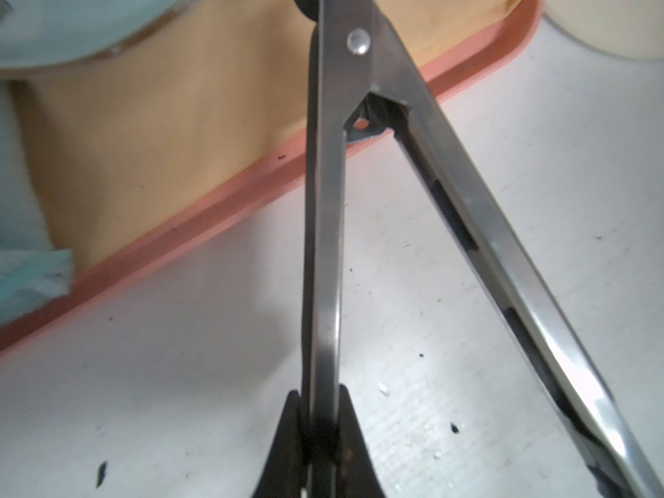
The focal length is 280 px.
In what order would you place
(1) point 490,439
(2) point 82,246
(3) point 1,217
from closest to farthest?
(3) point 1,217 < (2) point 82,246 < (1) point 490,439

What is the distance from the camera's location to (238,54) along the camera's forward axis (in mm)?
110

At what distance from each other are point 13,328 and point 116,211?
5.8 cm

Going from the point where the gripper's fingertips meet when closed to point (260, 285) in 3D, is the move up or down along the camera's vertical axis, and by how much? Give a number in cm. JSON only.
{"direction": "up", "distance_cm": 3.4}

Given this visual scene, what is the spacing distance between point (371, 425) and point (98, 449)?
116mm

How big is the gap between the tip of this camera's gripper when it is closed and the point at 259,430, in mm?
41

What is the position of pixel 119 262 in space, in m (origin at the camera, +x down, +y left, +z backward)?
(0.005, 0.086, -0.107)

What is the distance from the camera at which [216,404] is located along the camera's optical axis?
117 mm

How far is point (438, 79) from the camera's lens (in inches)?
4.95

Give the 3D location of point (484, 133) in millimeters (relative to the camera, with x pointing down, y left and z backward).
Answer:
(-50, -70, -135)

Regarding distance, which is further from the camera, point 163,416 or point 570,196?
point 570,196

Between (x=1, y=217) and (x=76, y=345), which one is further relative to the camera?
(x=76, y=345)

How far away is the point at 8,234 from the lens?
8.0cm

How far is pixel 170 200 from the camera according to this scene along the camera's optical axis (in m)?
0.106

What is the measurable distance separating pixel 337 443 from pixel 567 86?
0.175 metres

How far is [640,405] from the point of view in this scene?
0.141 meters

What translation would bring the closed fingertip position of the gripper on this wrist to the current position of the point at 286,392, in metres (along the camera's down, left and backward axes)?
(0.009, 0.012, -0.025)

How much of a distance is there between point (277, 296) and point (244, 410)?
4.8 cm

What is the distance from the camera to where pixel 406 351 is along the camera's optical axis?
128mm

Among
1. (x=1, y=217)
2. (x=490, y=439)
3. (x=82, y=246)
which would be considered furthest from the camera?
(x=490, y=439)

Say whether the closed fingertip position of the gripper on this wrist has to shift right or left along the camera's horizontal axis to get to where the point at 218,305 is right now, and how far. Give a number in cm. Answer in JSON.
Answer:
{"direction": "left", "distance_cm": 4.2}

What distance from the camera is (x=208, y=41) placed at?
0.109m

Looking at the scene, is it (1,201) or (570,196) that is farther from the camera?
(570,196)

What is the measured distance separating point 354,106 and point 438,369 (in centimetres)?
11.0

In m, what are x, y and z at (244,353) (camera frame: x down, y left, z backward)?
(0.042, 0.038, -0.119)

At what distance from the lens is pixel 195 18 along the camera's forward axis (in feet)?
0.354
